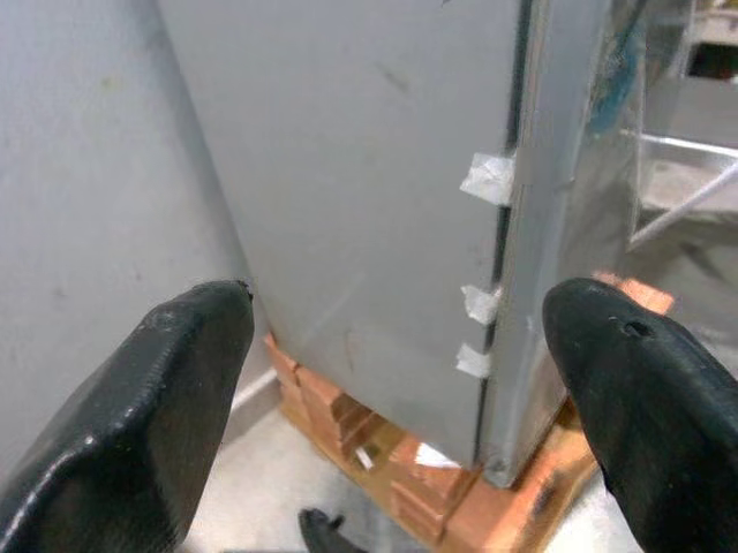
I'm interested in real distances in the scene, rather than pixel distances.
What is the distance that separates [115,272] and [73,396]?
645 mm

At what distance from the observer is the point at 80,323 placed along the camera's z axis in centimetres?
61.9

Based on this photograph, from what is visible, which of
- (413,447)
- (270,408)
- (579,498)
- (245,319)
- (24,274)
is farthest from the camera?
(270,408)

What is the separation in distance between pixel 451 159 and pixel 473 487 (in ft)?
1.958

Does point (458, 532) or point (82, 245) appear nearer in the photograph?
point (82, 245)

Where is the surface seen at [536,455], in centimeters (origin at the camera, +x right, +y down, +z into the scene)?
(27.6, 30.3, 79.1)

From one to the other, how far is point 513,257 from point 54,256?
1.750ft

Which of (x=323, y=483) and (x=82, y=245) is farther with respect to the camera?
(x=323, y=483)

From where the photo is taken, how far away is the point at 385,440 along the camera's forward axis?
2.568ft

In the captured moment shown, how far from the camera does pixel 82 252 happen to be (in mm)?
588

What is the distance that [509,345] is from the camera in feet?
1.415

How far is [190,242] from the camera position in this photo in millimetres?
698

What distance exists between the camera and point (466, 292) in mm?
414

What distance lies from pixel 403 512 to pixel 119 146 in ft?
2.190

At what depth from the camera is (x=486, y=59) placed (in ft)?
0.920

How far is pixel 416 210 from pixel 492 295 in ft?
0.318

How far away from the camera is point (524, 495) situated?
28.86 inches

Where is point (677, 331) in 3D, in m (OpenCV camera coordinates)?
(0.046, 0.008, 0.070)

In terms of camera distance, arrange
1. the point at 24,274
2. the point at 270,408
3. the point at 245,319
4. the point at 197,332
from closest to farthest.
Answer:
the point at 197,332 < the point at 245,319 < the point at 24,274 < the point at 270,408

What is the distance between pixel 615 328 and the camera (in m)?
0.076

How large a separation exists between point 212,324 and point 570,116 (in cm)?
26.6

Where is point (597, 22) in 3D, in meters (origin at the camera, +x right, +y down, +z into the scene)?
(0.120, -0.136, 0.250)

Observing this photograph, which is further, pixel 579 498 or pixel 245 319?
pixel 579 498
